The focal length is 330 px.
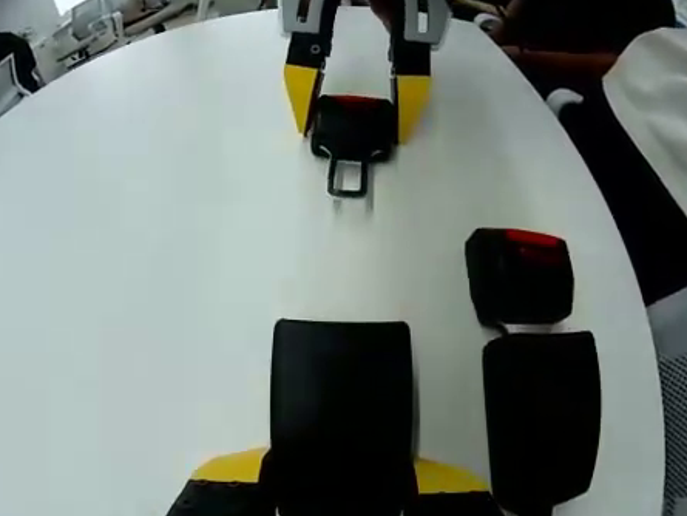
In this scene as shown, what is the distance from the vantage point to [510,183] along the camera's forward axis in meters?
0.203

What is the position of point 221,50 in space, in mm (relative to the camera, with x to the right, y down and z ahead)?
(-135, -244, 303)

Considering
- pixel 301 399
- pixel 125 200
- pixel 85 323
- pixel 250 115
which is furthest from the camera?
pixel 250 115

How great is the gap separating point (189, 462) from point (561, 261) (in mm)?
196

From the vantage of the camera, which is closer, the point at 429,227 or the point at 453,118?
the point at 429,227

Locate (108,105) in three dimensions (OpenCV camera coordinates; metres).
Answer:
(-0.245, -0.174, 0.256)

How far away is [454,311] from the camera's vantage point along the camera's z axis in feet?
0.505

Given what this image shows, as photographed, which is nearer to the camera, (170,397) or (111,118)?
(170,397)

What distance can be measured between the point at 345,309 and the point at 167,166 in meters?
0.161

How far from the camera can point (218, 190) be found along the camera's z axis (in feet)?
0.615

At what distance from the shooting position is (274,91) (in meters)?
0.246

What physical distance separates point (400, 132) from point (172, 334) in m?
0.179

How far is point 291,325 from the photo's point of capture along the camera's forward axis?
0.345 ft

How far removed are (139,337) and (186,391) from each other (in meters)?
0.040

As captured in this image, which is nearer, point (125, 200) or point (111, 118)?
point (125, 200)

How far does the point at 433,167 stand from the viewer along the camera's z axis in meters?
0.203

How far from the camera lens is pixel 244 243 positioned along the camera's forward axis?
16.8cm

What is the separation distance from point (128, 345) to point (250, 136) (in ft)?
0.513

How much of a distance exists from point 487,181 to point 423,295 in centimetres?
10.1

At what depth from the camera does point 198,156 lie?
0.203 m

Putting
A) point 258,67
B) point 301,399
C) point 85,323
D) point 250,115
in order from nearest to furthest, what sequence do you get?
point 301,399 → point 85,323 → point 250,115 → point 258,67

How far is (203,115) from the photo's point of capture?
230mm

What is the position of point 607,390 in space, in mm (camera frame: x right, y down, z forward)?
(156, 70, 133)
